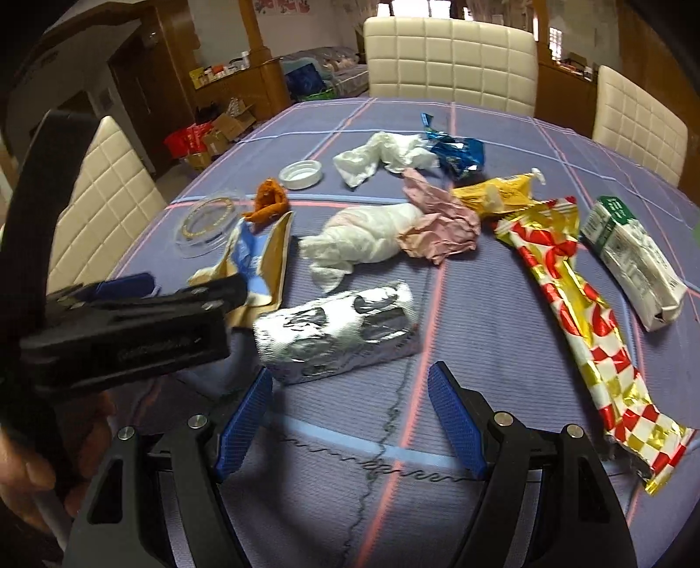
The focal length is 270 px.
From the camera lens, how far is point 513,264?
0.15m

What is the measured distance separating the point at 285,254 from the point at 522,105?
2.028ft

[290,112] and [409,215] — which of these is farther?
[290,112]

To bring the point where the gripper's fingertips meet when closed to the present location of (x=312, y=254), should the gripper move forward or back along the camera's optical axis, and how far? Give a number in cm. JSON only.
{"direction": "forward", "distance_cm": 2.2}

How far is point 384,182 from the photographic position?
0.22 metres

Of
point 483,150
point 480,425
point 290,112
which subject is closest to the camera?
point 480,425

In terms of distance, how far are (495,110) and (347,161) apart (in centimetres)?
36.8

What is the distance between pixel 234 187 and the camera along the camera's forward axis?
259 mm

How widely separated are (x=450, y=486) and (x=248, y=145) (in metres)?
0.45

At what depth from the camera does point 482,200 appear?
164mm

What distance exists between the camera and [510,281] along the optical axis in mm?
143

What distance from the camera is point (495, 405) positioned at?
0.11 metres

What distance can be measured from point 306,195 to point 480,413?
0.692 feet

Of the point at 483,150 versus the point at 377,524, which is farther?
the point at 483,150

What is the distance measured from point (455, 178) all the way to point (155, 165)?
3902 mm

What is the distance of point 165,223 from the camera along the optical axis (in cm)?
24.9

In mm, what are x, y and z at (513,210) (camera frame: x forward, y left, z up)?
(158, -115, 61)

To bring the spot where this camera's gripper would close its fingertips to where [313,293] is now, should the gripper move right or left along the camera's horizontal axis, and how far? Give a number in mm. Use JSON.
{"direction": "left", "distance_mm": 22}

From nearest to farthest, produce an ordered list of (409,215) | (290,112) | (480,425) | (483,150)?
1. (480,425)
2. (409,215)
3. (483,150)
4. (290,112)

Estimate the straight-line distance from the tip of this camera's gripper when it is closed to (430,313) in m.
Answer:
0.05

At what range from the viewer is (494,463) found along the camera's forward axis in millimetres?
56

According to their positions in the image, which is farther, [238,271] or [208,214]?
[208,214]

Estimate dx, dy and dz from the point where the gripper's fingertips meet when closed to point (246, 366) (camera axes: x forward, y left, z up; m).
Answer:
(0.008, 0.058, -0.002)

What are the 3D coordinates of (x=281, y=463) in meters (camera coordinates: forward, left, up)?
(0.105, 0.032, -0.078)

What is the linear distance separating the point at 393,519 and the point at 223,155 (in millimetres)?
456

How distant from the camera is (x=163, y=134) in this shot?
2074 mm

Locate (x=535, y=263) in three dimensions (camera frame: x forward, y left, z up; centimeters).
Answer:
(12.9, -10.8, 1.9)
